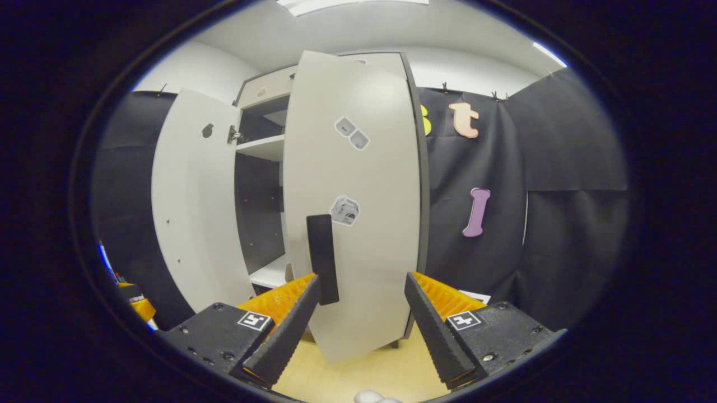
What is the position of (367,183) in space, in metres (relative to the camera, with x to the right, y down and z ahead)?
(0.016, -0.043, 0.309)

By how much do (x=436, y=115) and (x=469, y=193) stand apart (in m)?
0.529

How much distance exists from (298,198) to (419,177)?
0.229 metres

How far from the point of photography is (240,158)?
43.0cm

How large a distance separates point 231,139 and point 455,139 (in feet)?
3.287

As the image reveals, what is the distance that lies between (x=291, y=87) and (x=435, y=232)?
95.3 centimetres

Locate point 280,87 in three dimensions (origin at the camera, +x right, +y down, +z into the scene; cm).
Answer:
(-21.2, -36.8, 34.9)

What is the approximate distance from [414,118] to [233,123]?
475mm

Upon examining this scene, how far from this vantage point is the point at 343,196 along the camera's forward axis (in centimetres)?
29.5

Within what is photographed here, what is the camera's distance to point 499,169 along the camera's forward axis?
762 millimetres

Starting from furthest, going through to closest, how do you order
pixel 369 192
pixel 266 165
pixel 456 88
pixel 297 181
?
pixel 456 88, pixel 266 165, pixel 369 192, pixel 297 181

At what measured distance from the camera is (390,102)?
309 millimetres

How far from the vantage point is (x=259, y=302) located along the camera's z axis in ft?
0.286

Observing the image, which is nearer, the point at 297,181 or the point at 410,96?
the point at 297,181

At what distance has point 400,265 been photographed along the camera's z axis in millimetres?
345

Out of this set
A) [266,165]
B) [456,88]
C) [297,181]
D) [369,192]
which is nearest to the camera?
[297,181]

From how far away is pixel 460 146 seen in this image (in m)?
0.807

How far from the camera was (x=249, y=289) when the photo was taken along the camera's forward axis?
423 mm

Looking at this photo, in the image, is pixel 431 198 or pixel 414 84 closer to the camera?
pixel 414 84

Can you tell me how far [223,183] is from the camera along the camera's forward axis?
365 millimetres

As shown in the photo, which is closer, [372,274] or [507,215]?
[372,274]

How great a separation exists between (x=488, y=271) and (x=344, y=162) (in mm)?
1128

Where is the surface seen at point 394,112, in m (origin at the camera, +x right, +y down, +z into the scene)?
(0.072, -0.215, 0.312)
